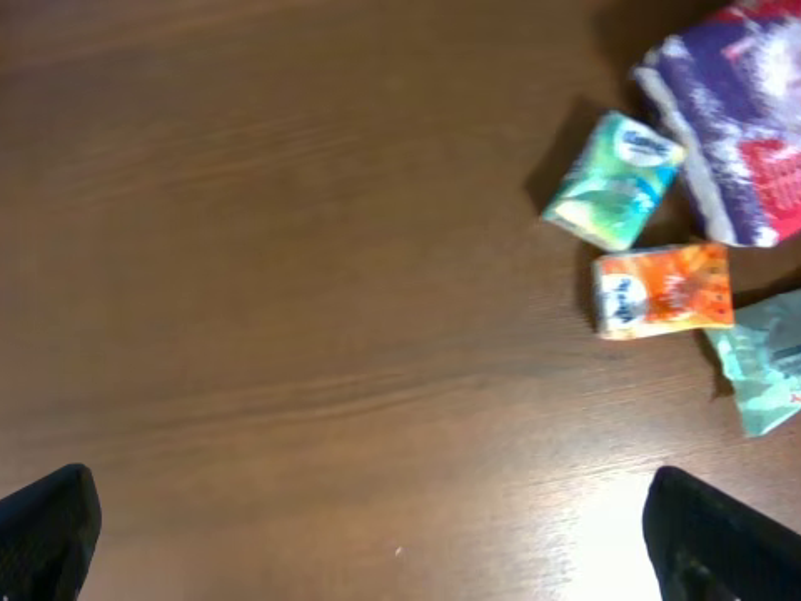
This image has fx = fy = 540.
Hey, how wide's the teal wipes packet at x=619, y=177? 0.054 m.
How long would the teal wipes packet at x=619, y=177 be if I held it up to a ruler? 0.077 m.
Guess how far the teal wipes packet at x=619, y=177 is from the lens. 0.330 m.
